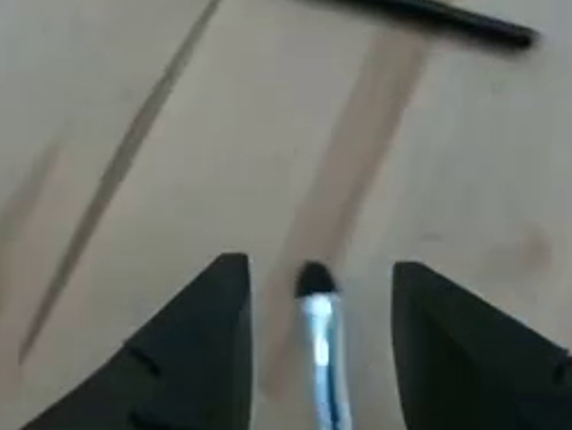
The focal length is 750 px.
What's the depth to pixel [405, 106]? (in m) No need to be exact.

0.15 metres.

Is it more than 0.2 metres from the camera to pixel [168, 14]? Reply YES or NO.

NO

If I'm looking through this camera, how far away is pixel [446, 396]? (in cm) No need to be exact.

8 centimetres.

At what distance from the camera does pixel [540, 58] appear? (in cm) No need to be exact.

Maybe 16 centimetres.

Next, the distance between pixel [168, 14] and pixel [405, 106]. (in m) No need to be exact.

~0.05 metres

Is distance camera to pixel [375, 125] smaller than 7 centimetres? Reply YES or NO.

NO

